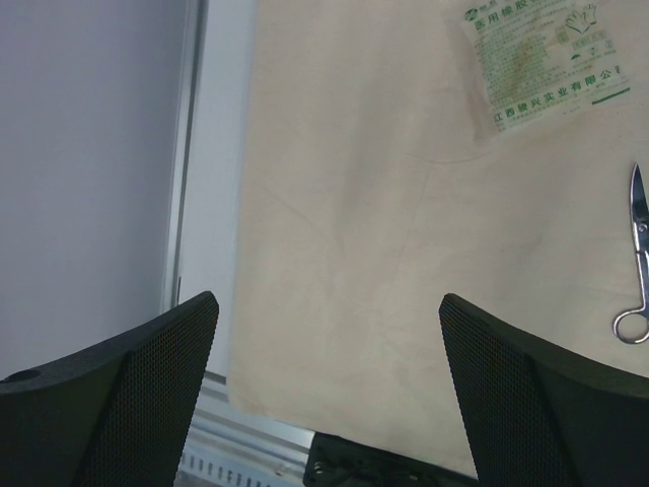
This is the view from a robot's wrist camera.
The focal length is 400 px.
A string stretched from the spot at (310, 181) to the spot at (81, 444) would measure 27.0 cm.
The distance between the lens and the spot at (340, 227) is 32.7 cm.
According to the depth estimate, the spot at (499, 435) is 9.9 cm from the camera.
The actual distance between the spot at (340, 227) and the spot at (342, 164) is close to 5.1 cm.
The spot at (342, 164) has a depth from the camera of 31.3 cm.
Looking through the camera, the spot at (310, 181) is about 32.3 cm away.
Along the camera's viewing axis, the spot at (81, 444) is 6.9 cm out.
